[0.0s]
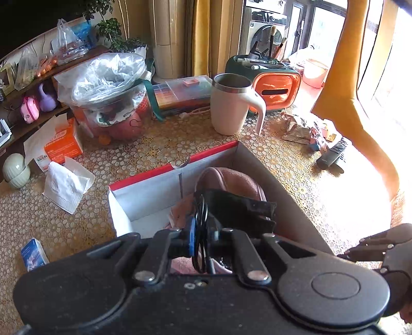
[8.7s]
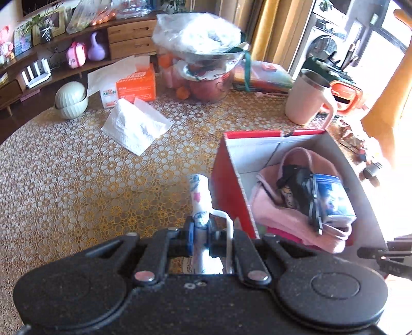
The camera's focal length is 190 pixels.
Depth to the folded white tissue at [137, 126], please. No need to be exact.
351 mm.
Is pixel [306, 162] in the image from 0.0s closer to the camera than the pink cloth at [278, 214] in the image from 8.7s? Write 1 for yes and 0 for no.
0
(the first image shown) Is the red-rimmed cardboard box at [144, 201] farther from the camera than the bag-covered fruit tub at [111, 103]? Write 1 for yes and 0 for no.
0
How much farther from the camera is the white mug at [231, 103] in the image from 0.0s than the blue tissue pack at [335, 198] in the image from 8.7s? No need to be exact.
172 mm.
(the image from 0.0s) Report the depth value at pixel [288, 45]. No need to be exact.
1802 mm.
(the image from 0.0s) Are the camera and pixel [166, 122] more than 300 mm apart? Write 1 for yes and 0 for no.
1
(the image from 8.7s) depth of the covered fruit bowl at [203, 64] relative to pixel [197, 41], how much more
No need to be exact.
83 mm.
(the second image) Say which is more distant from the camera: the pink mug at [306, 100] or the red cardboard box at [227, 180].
The pink mug.
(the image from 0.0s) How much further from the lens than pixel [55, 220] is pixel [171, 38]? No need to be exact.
920 mm.
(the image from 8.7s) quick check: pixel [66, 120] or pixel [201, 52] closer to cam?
Pixel [201, 52].
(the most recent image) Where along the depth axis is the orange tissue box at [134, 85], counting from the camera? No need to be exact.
362 mm.
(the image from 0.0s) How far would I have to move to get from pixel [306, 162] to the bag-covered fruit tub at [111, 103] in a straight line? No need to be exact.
441 mm.
